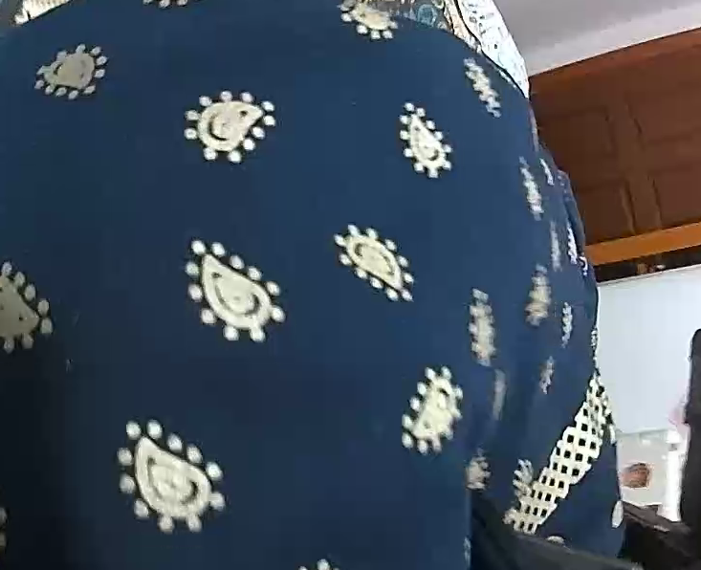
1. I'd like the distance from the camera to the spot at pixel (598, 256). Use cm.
133.1 cm
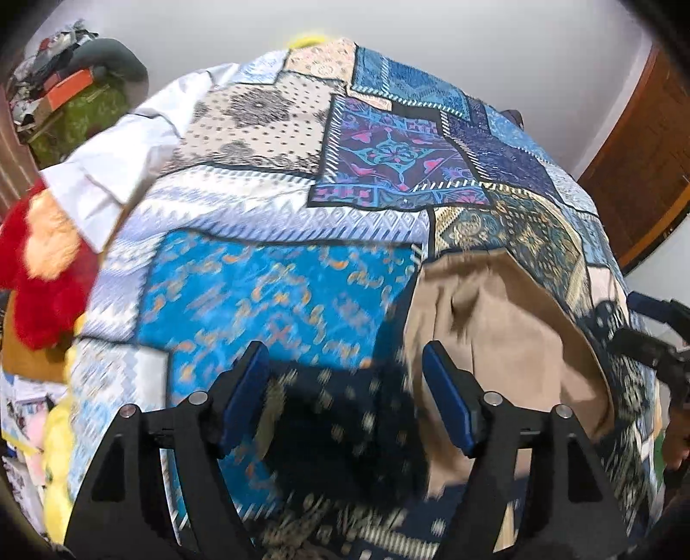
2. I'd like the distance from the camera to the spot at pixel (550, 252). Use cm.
24.1 cm
